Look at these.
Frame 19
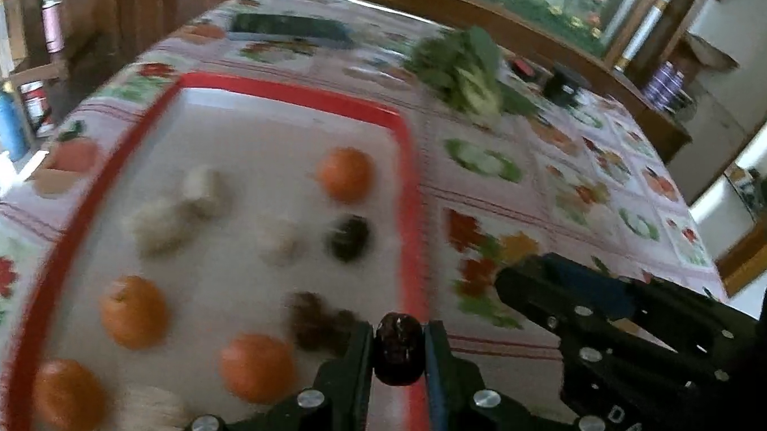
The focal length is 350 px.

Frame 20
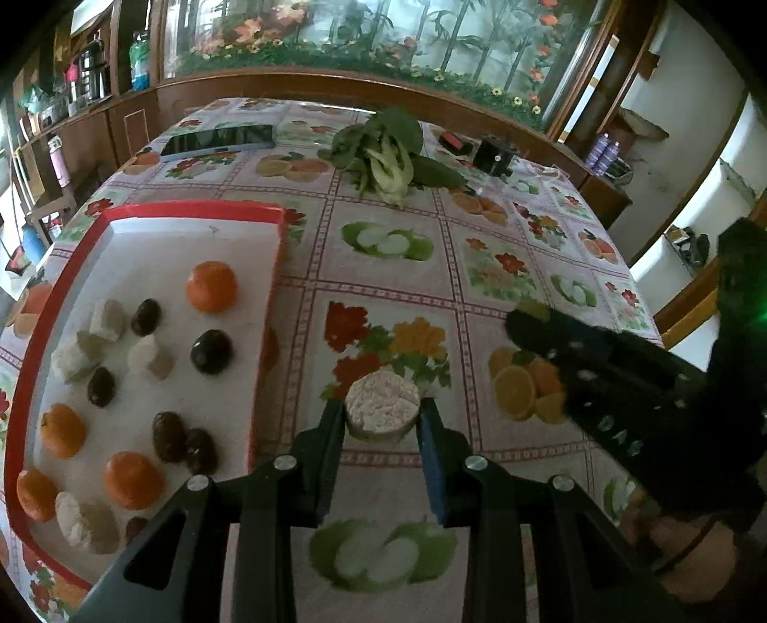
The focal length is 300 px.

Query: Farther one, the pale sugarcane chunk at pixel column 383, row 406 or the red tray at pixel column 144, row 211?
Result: Comparing the pale sugarcane chunk at pixel column 383, row 406 with the red tray at pixel column 144, row 211, the object at greater depth is the red tray.
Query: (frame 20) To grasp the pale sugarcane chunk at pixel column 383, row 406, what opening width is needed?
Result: The estimated width of the pale sugarcane chunk at pixel column 383, row 406 is 0.028 meters.
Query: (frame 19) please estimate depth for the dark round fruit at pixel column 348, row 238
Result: The dark round fruit at pixel column 348, row 238 has a depth from the camera of 0.193 meters.
